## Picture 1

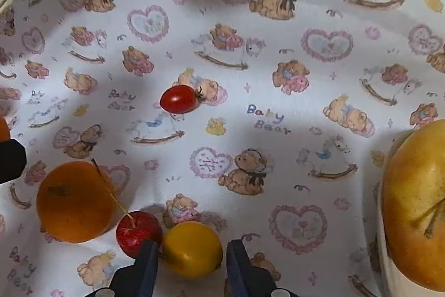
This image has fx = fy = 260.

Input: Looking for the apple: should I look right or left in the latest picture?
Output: Left
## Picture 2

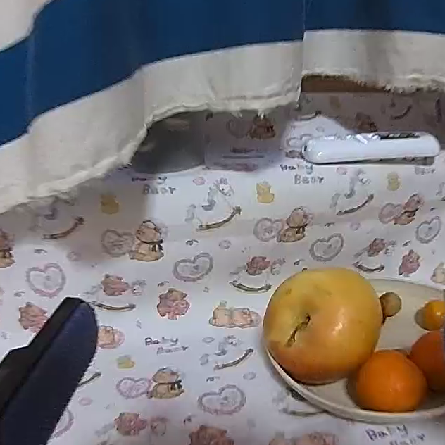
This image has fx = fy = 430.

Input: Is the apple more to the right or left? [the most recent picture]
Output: Right
